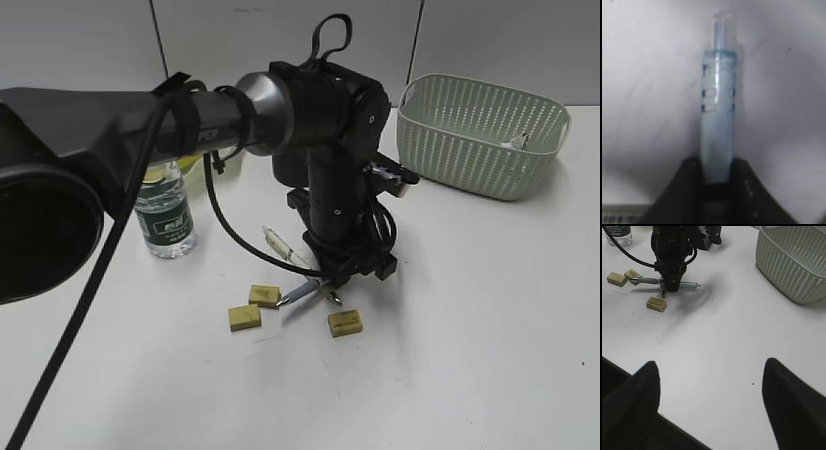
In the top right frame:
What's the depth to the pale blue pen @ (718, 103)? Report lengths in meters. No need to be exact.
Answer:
0.10
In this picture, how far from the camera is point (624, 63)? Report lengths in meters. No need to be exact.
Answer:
0.11
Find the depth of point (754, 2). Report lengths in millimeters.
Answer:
102
